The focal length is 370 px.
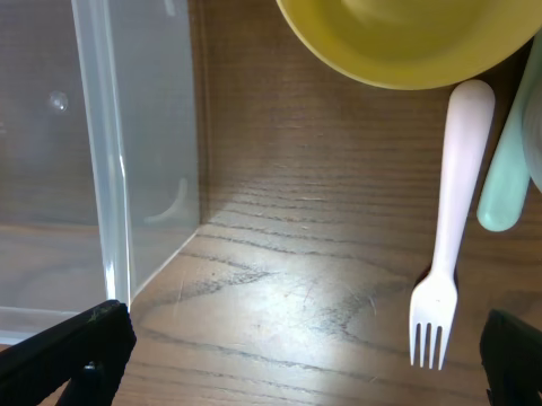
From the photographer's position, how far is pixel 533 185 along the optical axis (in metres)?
0.181

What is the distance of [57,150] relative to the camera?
0.778 ft

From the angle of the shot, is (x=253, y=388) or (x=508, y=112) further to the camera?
(x=253, y=388)

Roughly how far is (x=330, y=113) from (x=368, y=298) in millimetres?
111

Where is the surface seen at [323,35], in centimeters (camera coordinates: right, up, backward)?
(2.3, 7.3, -15.8)

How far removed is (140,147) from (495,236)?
215mm

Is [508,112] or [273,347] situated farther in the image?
[273,347]

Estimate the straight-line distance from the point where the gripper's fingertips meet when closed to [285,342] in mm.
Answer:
153

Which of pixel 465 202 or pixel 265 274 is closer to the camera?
pixel 465 202

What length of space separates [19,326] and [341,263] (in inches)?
9.40

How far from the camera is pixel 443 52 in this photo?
16.8 cm

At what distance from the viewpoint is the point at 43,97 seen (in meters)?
0.229

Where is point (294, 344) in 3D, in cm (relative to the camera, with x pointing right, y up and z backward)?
(1.5, -9.1, -23.6)

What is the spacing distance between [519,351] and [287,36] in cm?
17.4

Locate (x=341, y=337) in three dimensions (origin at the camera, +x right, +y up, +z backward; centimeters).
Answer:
(4.5, -8.5, -22.7)

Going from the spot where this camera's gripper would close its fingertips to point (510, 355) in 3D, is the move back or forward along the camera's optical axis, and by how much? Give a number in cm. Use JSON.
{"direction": "back", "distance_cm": 1.7}

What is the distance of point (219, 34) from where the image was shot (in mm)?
200

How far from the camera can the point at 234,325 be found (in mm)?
242

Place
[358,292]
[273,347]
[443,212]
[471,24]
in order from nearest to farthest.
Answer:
[471,24] < [443,212] < [358,292] < [273,347]

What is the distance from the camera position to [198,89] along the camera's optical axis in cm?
21.0

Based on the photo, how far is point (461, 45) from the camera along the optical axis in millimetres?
160

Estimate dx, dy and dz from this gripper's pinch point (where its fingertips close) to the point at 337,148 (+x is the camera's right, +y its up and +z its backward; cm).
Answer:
(2.9, 6.5, -10.5)

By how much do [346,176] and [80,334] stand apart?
0.154 meters

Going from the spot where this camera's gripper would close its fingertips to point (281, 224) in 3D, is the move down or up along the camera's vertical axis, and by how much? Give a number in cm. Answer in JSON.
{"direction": "up", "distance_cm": 2.1}

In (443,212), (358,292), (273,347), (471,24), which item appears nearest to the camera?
(471,24)

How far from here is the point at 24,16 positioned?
220 millimetres

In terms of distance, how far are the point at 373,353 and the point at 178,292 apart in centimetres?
13.0
